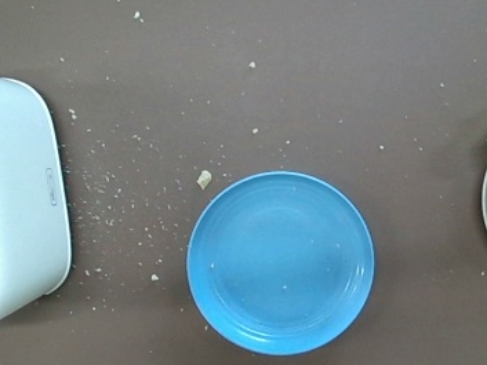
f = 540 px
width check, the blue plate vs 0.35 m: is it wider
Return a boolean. False
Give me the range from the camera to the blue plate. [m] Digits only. 0.58
